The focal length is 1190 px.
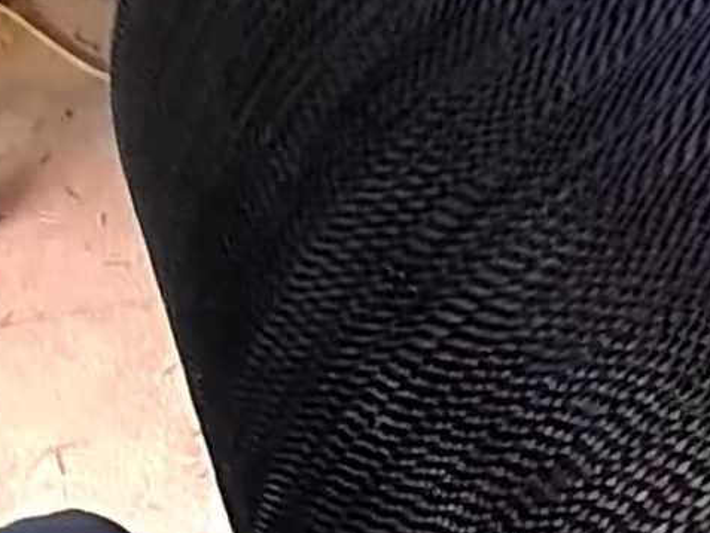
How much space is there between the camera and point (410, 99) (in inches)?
19.29

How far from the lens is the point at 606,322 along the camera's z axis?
39.4 centimetres

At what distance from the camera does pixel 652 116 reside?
415 mm

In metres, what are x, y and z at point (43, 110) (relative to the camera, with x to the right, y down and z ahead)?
(-0.382, -0.191, 1.449)

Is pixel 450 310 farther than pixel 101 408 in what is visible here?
No

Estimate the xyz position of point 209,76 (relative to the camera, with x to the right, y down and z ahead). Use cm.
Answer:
(-7.5, -9.7, 61.3)

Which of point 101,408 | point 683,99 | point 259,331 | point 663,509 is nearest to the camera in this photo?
point 663,509

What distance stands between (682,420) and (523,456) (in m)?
0.06

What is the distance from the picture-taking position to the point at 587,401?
389 mm

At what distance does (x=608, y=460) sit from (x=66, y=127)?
1134mm

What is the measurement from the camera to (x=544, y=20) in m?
0.46

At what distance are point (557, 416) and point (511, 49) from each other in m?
0.15

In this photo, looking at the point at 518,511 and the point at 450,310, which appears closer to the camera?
the point at 518,511

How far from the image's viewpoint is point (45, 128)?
1.43 metres

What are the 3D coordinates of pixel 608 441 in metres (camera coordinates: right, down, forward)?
(0.079, 0.055, 0.380)

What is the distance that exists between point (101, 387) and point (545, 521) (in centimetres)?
85.1

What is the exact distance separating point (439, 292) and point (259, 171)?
14.6cm

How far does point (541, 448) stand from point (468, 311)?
0.06 meters

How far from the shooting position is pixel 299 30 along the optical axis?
559 millimetres

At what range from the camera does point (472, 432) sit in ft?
1.36

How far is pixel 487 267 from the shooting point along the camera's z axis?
434 mm

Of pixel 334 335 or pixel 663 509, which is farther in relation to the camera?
pixel 334 335

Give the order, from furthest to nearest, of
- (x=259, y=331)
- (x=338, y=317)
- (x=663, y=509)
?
(x=259, y=331), (x=338, y=317), (x=663, y=509)
